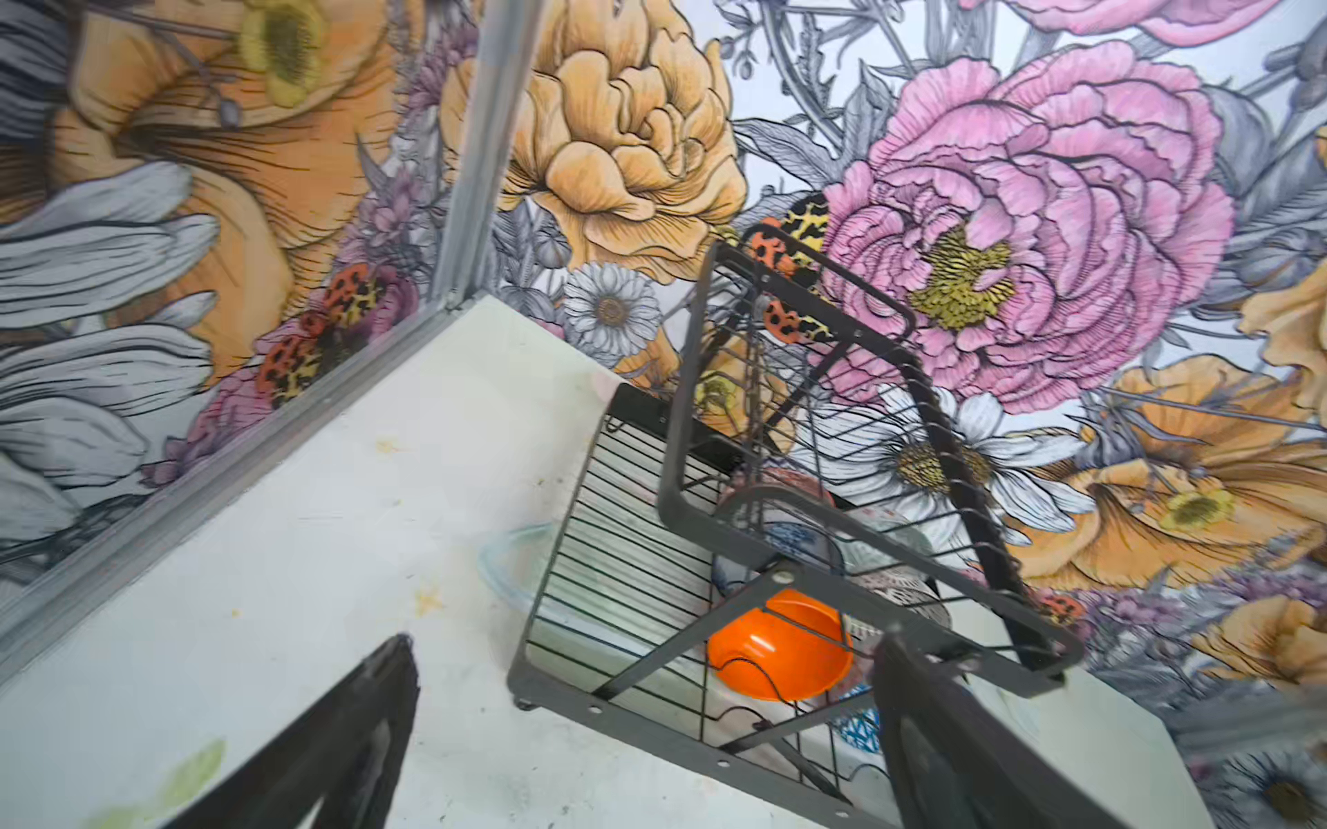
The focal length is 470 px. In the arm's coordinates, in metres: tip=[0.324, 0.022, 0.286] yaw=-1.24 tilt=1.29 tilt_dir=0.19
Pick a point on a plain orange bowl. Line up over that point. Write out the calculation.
Plain orange bowl: pixel (775, 646)
Where the gripper would land: (444, 817)
Gap right in the picture ~ 0.232 m
Gap up in the picture ~ 0.109 m
Picture right, in the arm's axes = (cos(yaw), sin(yaw)) = (cos(-1.24), sin(-1.24)) = (0.325, -0.946)
Picture up, in the arm's axes = (-sin(yaw), cos(yaw)) = (0.946, 0.325)
Move = gap right * picture right + gap up * picture up = 0.232 * (0.325, -0.946) + 0.109 * (0.946, 0.325) = (0.179, -0.184) m
Target = tip + move = (0.324, 0.022) + (0.179, -0.184) = (0.503, -0.162) m
Distance to move = sqrt(0.179**2 + (-0.184)**2) = 0.257 m
Lined up to begin with (within 0.02 m)? 0.257 >= 0.02, so no
